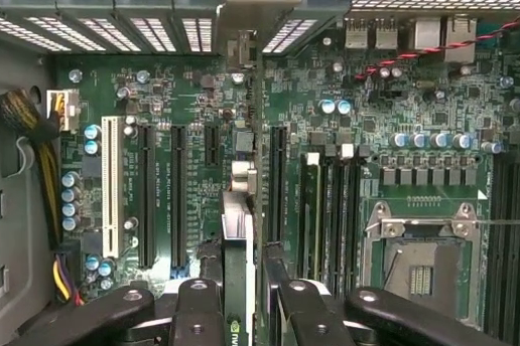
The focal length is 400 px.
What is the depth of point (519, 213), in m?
0.252
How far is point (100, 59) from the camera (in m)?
0.244
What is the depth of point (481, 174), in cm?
25.2
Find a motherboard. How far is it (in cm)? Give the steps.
Location: (365, 172)
Opposite edges: (63, 171), (494, 178)
Size in the image = √((494 − 63)² + (178 − 171)²) = 431 px
Physical size ≈ 27.5 cm
Depth = focal length × physical size ÷ size in the image = 400 × 27.5 ÷ 431 = 25.5 cm
